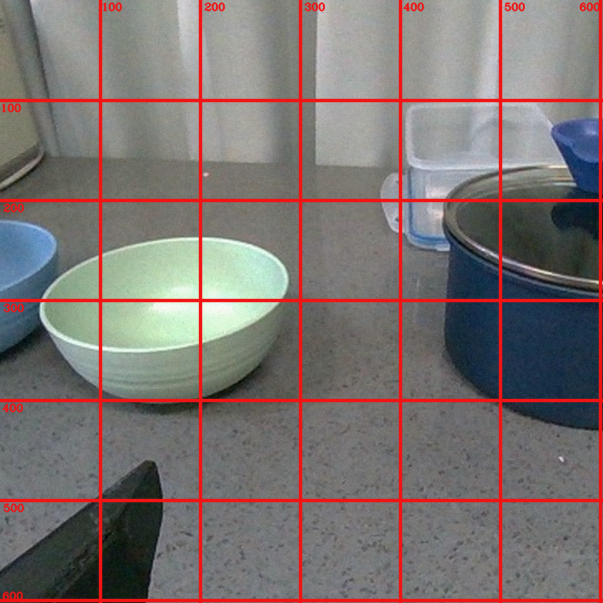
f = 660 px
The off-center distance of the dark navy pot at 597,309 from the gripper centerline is 97 mm right.
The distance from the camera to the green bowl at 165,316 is 420 mm.
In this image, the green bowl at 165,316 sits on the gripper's left.
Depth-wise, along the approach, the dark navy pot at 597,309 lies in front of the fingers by 192 mm.
